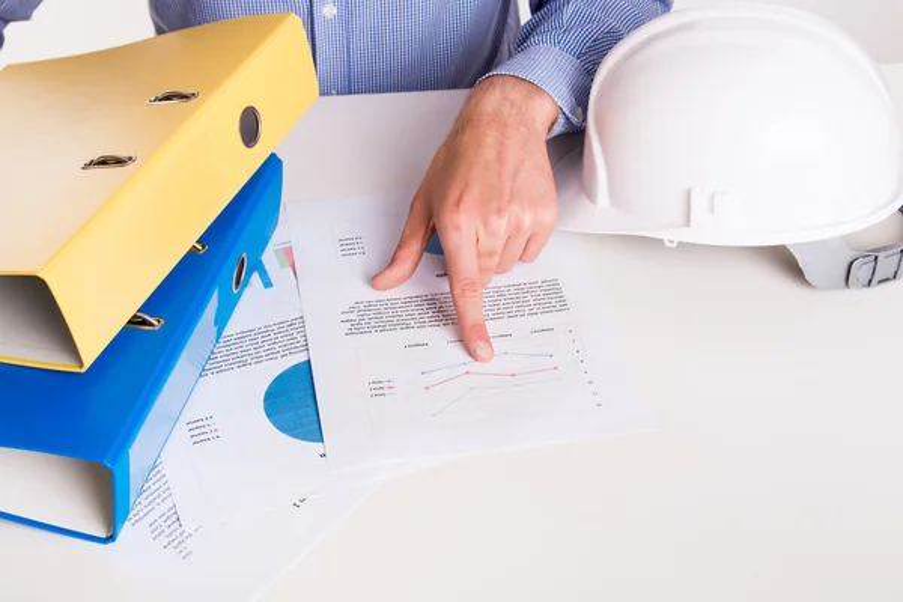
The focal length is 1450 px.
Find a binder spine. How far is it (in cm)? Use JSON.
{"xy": [203, 327], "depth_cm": 89.4}
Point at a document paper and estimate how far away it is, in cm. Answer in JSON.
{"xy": [426, 357], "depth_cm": 93.9}
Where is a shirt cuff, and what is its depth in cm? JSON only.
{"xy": [553, 82], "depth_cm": 110.4}
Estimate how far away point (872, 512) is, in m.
0.846
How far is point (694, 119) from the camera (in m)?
0.952
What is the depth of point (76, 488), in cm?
83.2
